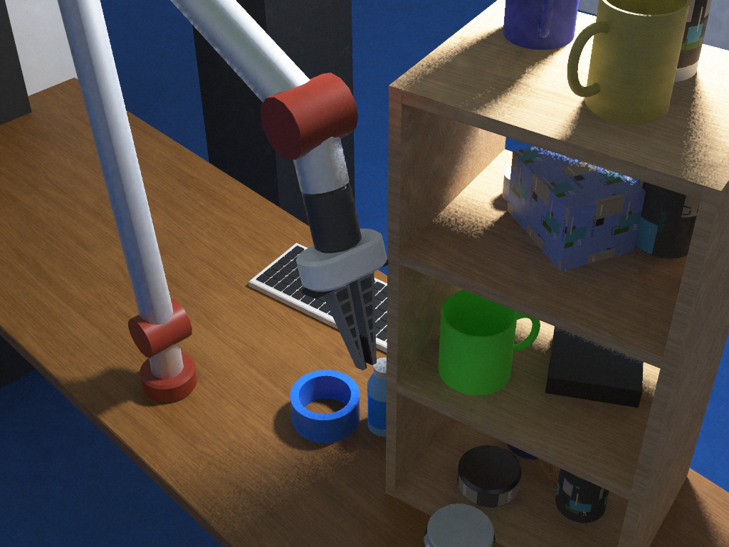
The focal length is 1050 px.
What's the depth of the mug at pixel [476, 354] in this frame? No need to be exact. 4 feet
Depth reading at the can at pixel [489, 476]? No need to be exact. 5 feet
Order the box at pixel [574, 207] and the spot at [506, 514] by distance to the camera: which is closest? the box at pixel [574, 207]
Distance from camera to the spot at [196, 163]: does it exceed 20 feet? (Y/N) N
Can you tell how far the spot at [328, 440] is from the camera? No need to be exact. 5 feet
